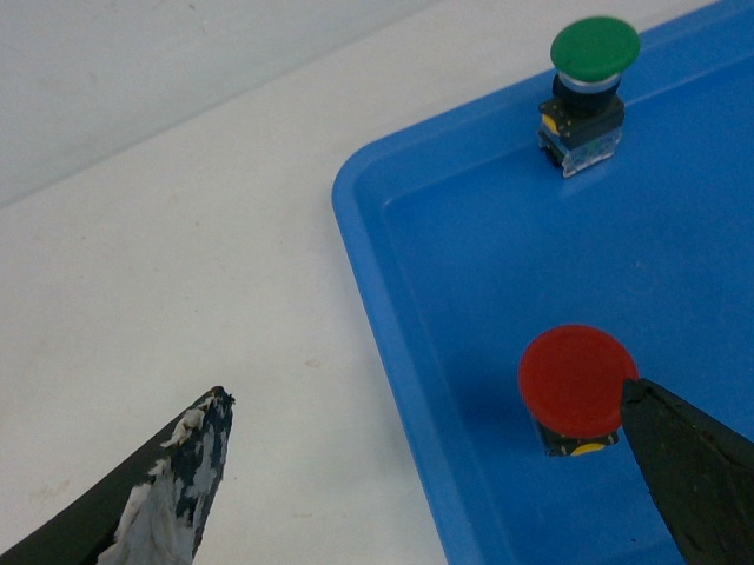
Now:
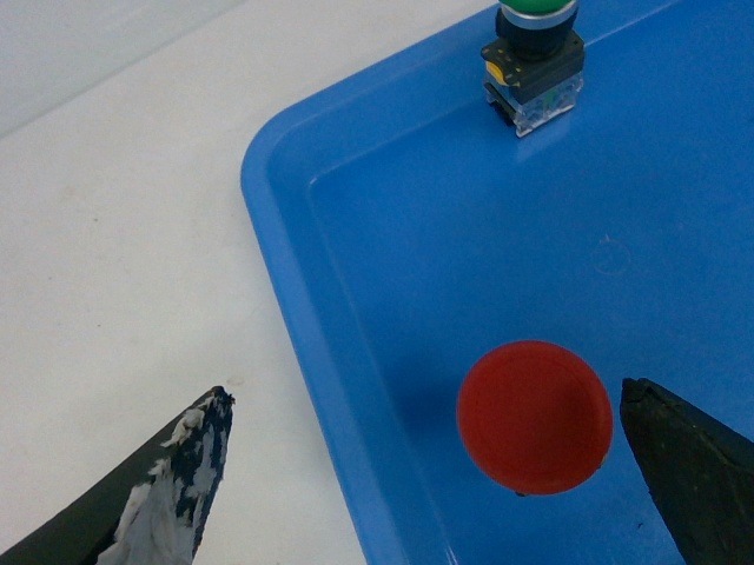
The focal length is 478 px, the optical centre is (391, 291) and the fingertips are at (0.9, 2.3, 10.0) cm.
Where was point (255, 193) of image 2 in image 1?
[343, 207]
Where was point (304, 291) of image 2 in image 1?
[384, 289]
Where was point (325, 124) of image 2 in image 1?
[402, 156]
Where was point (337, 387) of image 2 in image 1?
[411, 369]
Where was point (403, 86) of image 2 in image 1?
[469, 130]
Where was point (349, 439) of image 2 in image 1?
[422, 420]
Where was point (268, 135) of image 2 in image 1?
[355, 162]
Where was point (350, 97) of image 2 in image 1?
[426, 136]
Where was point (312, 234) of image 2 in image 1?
[387, 246]
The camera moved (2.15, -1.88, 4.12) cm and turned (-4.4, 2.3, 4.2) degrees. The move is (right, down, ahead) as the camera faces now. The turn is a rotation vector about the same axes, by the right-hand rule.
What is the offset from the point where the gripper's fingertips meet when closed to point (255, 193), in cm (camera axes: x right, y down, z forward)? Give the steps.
Match in image 1: (343, 207)
Lens distortion: small
Corrected for the turn = (343, 207) rotated by (4.4, -2.3, -4.2) degrees = (315, 173)
Parallax in x = 315 − 255 = 60 px
Pixels from centre = 315 − 391 = -76 px
Depth = (focal length × move right − pixels from centre × move ahead) / parallax = (478 × 2.15 − (-76) × 4.12) / 60 = (1027.7 − (-313.12)) / 60 = 1340.82 / 60 = 22.3 cm
Right of the camera = (x − centre x) × depth / focal length = (255 − 391) × 22.3 / 478 = -6.3 cm
Down from the camera = (y − centre y) × depth / focal length = (193 − 291) × 22.3 / 478 = -4.6 cm
Offset = (right, down, depth) − fingertips = (-6.3, -4.6, 22.3) − (0.9, 2.3, 10.0) = (-7.2, -6.9, 12.3) cm
Between the fingers? no
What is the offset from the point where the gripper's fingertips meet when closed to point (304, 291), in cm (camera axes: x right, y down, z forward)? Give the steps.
Match in image 1: (384, 289)
Lens distortion: small
Corrected for the turn = (384, 289) rotated by (4.4, -2.3, -4.2) degrees = (363, 253)
Parallax in x = 363 − 304 = 59 px
Pixels from centre = 363 − 391 = -28 px
Depth = (focal length × move right − pixels from centre × move ahead) / parallax = (478 × 2.15 − (-28) × 4.12) / 59 = (1027.7 − (-115.36)) / 59 = 1143.06 / 59 = 19.4 cm
Right of the camera = (x − centre x) × depth / focal length = (304 − 391) × 19.4 / 478 = -3.5 cm
Down from the camera = (y − centre y) × depth / focal length = (291 − 291) × 19.4 / 478 = 0.0 cm
Offset = (right, down, depth) − fingertips = (-3.5, 0.0, 19.4) − (0.9, 2.3, 10.0) = (-4.4, -2.3, 9.4) cm
Between the fingers? no
